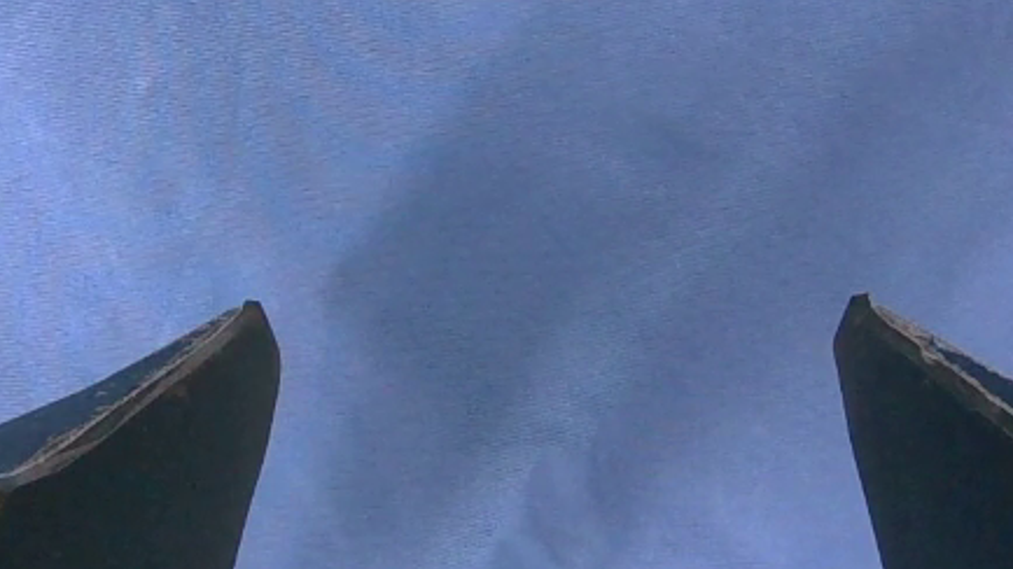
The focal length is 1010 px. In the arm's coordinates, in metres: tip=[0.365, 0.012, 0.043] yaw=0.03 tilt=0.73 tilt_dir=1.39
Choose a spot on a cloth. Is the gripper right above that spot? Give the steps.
Cloth: at (545, 12)
Going straight down, the gripper lands at: (522, 279)
Error right in the picture ≈ 0.003 m
Error up in the picture ≈ 0.047 m
Picture right, in the arm's axes = (cos(yaw), sin(yaw)) = (cos(0.03), sin(0.03)) = (1.000, 0.030)
Picture up, in the arm's axes = (-sin(yaw), cos(yaw)) = (-0.030, 1.000)
Move = error right × picture right + error up × picture up = 0.003 × (1.000, 0.030) + 0.047 × (-0.030, 1.000) = (0.002, 0.047) m
Target = tip + move = (0.365, 0.012) + (0.002, 0.047) = (0.367, 0.059) m
Length of the move = √(0.002² + 0.047²) = 0.047 m
Lined up (within 0.02 m)? 0.047 ≥ 0.02, so no
